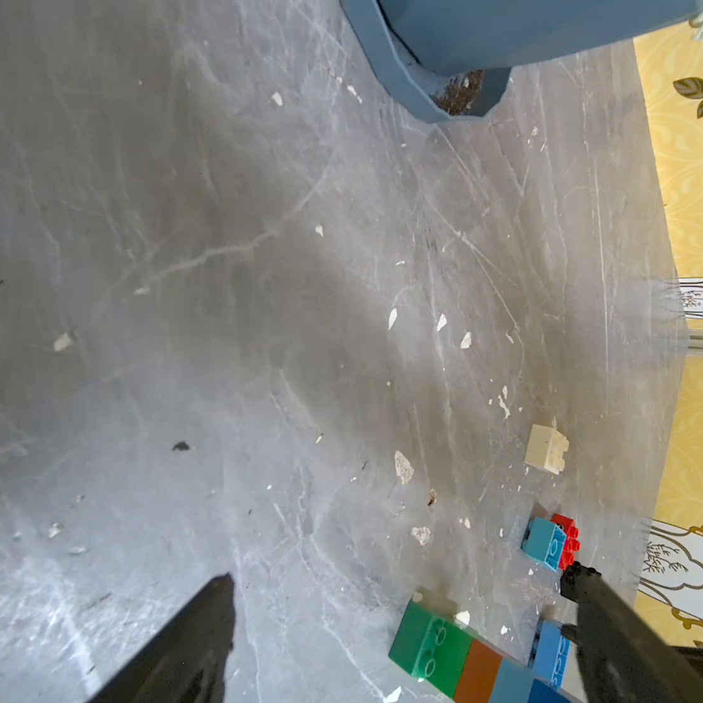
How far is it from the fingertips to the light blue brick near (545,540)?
~303 mm
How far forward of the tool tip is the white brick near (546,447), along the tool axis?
~219 mm
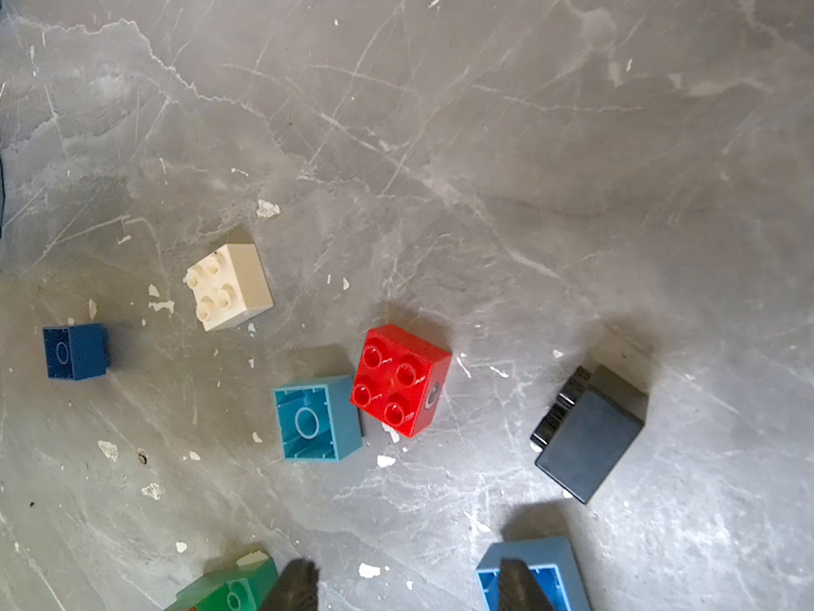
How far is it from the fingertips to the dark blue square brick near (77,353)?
~289 mm
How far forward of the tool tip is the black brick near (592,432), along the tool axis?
~56 mm
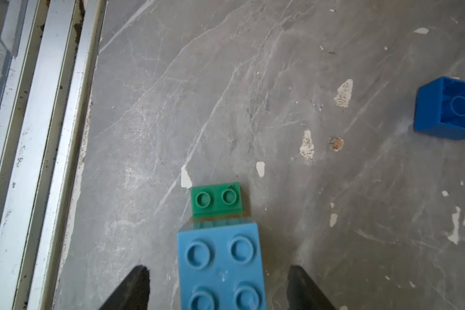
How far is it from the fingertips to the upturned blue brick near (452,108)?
~186 mm
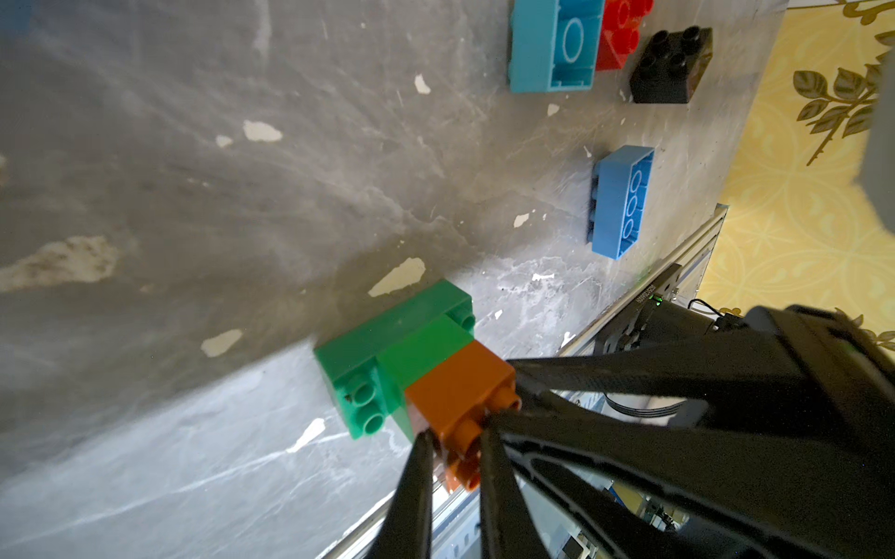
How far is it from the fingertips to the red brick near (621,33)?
~172 mm
